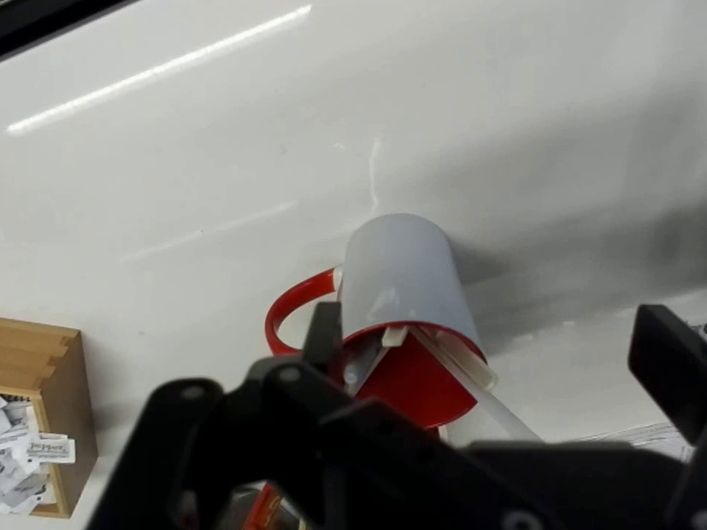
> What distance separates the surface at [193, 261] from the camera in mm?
378 millimetres.
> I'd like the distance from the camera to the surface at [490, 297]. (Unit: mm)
The camera is 388 millimetres from the surface at [490, 297].
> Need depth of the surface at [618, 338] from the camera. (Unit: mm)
Roughly 410 millimetres.
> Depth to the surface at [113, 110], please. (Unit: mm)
313 millimetres, roughly.
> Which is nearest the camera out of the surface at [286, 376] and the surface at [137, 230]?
The surface at [286, 376] is in front.
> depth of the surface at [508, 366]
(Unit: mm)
The depth is 434 millimetres.
